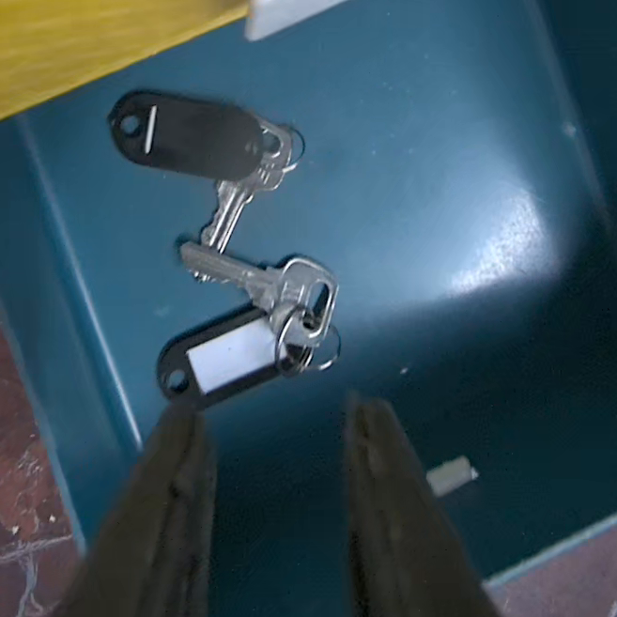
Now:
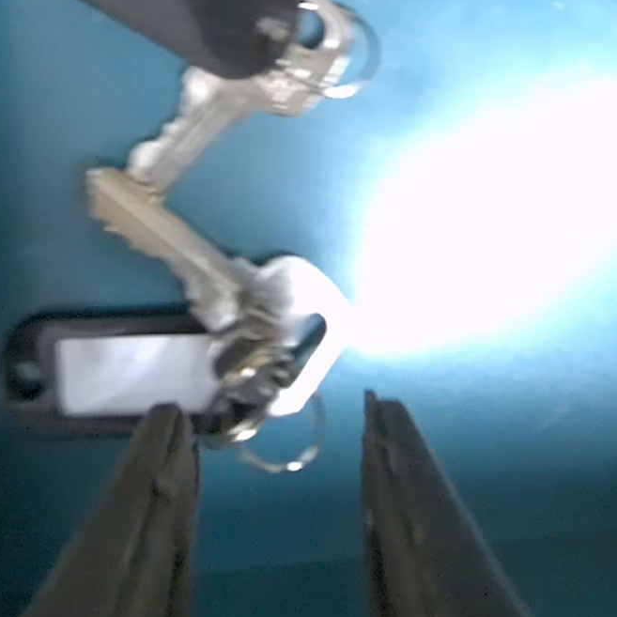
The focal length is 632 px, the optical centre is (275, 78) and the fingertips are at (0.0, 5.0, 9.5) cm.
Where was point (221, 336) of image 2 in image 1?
[272, 313]
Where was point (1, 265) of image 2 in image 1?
[142, 328]
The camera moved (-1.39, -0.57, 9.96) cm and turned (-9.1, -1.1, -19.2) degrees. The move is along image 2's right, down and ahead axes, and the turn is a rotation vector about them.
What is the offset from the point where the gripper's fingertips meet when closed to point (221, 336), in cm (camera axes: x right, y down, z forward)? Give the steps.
In image 1: (272, 313)
Lens distortion: small
With the camera's turn undone = (272, 313) rotated by (9.1, 1.1, 19.2) degrees = (226, 195)
Disparity in y = 195 - 336 = -141 px
Pixels from centre = 195 - 78 = 117 px
Depth = (focal length * move down - pixels from centre * move ahead) / disparity = (632 * (-0.57) - 117 * 9.96) / (-141) = (-360.24 - 1165.32) / (-141) = -1525.56 / (-141) = 10.8 cm
Right of the camera ≈ -0.9 cm
Down from the camera ≈ 4.2 cm
From the fingertips = (right, down, depth) - fingertips = (-0.9, 4.2, 10.8) - (0.0, 5.0, 9.5) = (-0.9, -0.8, 1.3) cm
Between the fingers? no
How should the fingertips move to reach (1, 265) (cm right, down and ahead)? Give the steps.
In image 1: (142, 328)
Lens distortion: small, but non-square pixels can throw off triangulation
Estimated depth ≈ 11.5 cm
Right of the camera ≈ -5.0 cm
Down from the camera ≈ 3.2 cm
From the fingertips = (right, down, depth) - fingertips = (-5.0, 3.2, 11.5) - (0.0, 5.0, 9.5) = (-5.0, -1.8, 2.0) cm
Between the fingers? no
